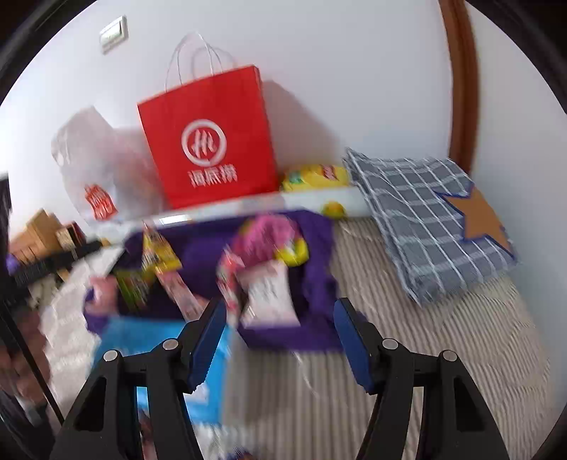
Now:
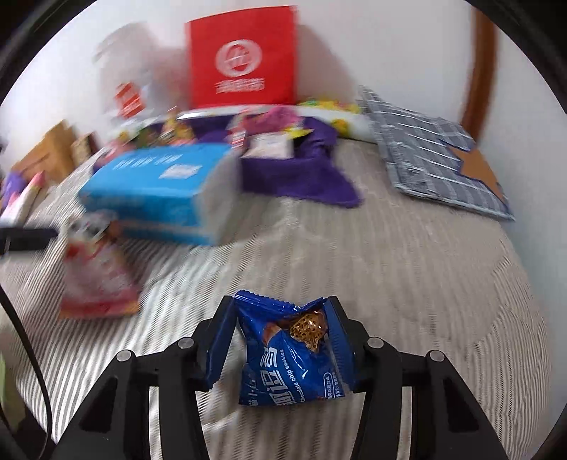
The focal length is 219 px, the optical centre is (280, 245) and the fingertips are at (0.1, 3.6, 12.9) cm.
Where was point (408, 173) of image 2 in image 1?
[417, 282]
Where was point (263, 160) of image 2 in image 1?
[266, 331]
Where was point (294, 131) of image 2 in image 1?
[287, 255]
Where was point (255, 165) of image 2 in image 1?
[258, 334]
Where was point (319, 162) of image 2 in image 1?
[323, 313]
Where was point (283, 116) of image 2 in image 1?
[271, 234]
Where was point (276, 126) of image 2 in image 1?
[267, 253]
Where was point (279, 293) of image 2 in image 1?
out of view
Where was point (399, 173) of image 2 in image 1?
[409, 279]
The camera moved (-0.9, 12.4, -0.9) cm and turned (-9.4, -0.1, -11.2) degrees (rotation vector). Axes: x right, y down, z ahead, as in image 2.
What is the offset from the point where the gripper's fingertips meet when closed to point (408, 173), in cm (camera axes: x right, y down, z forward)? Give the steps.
Same point in image 1: (417, 282)
Lens distortion: too large to triangulate
Estimated depth ≈ 21.9 cm
Right of the camera ≈ 15.3 cm
Down from the camera ≈ -8.6 cm
From the fingertips = (right, down, depth) - fingertips = (15.3, -8.6, 21.9) - (0.1, 3.6, 12.9) = (15.2, -12.2, 9.0) cm
Between the fingers? no
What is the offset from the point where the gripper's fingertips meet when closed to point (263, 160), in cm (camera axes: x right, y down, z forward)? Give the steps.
Same point in image 1: (266, 331)
Lens distortion: too large to triangulate
Estimated depth ≈ 20.2 cm
Right of the camera ≈ -1.7 cm
Down from the camera ≈ -8.3 cm
From the fingertips = (right, down, depth) - fingertips = (-1.7, -8.3, 20.2) - (0.1, 3.6, 12.9) = (-1.8, -11.9, 7.3) cm
Between the fingers? no
